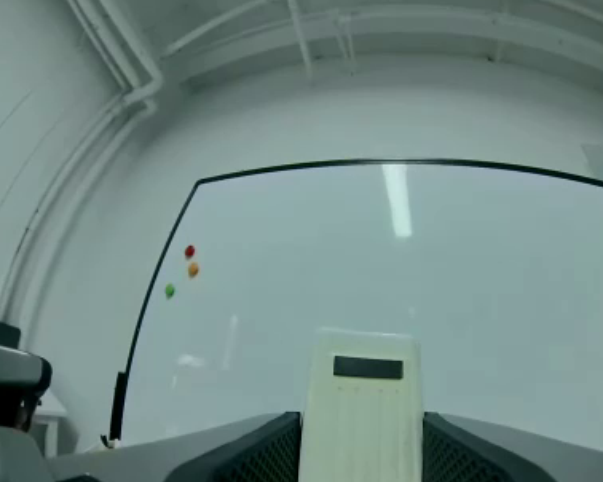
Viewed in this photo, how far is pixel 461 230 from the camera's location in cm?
35.8

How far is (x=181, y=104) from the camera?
234.8 cm

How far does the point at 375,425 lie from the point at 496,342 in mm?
311

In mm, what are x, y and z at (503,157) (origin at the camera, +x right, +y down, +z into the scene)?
(847, -423, 830)

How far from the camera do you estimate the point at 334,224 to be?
0.470 meters

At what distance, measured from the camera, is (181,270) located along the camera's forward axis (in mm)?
591

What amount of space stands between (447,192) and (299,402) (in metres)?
0.458

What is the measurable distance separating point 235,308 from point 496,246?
1.606 feet

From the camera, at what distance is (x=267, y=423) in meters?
0.073

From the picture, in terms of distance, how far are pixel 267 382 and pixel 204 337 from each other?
17.1 centimetres

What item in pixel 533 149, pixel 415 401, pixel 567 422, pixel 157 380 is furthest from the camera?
pixel 533 149

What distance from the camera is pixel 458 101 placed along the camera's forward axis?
3.737 feet

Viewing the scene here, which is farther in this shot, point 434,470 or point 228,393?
point 228,393

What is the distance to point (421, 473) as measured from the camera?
0.183 ft

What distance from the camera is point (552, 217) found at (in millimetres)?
297

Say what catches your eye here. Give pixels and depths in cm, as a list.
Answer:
- cream rectangular eraser (362,410): 7.6 cm

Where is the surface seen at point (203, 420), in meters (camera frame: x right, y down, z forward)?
(-0.201, 0.312, 0.373)

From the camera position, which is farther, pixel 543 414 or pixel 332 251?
pixel 332 251
